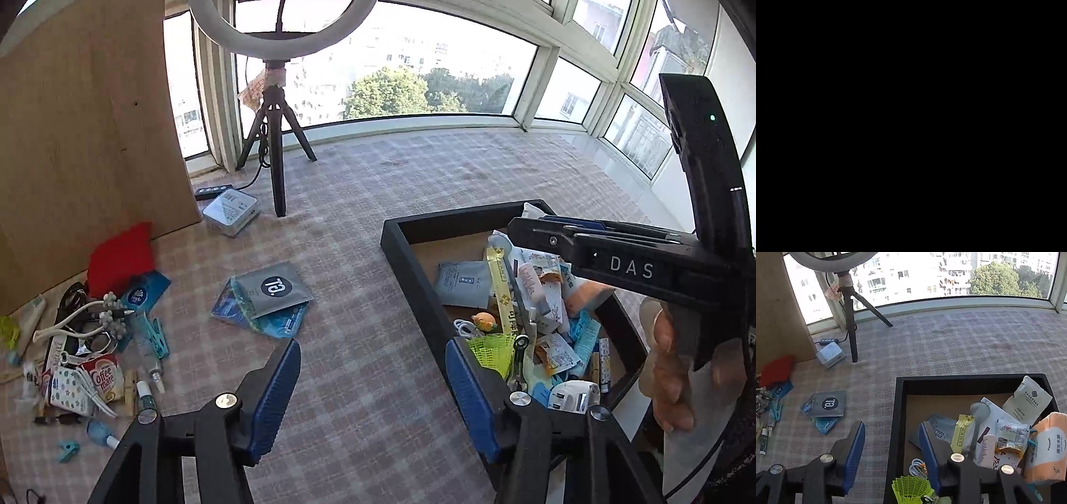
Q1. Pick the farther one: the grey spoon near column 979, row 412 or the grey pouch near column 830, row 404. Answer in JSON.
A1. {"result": "grey pouch"}

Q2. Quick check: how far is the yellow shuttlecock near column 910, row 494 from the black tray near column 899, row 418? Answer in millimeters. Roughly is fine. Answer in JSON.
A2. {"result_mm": 123}

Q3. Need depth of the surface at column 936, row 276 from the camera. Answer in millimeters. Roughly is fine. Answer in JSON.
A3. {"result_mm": 487}

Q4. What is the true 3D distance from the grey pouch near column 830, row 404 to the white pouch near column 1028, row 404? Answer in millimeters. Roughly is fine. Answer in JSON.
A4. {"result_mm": 407}

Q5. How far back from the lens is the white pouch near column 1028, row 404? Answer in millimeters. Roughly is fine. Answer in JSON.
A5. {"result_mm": 278}

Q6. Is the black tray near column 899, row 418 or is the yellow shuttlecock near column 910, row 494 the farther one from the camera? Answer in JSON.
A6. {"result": "black tray"}

